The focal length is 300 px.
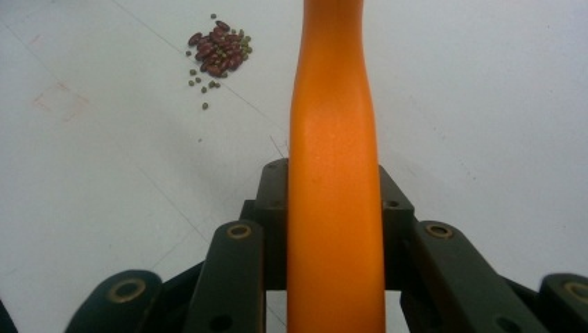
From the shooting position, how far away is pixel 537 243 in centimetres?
18.0

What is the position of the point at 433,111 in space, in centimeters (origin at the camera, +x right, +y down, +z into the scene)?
(10.5, -4.1, 22.5)

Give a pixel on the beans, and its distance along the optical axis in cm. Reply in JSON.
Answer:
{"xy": [218, 53], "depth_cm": 25.7}

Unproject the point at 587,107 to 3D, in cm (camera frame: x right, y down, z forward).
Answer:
(21.4, -4.3, 21.8)

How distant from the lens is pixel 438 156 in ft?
0.686

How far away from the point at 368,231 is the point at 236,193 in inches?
5.70

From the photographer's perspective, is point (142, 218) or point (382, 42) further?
point (382, 42)

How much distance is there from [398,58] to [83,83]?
0.268m

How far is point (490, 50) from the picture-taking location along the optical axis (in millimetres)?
249

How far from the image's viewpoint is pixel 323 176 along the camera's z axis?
0.075m

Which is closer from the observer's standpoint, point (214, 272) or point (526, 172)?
point (214, 272)

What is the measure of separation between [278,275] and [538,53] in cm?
28.9

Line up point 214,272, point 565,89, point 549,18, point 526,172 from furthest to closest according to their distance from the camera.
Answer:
1. point 549,18
2. point 565,89
3. point 526,172
4. point 214,272

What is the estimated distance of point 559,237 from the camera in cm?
18.1

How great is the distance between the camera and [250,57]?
26.0cm

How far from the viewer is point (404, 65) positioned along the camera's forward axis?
0.247 metres

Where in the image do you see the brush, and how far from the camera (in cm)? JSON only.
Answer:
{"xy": [334, 160], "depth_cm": 7.6}

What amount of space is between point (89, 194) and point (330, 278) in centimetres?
20.6

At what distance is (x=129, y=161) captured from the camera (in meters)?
0.219
